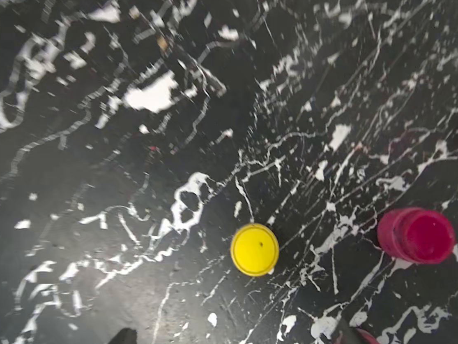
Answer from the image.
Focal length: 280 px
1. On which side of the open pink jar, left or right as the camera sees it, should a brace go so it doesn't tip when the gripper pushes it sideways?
right
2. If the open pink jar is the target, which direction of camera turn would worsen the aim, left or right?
left
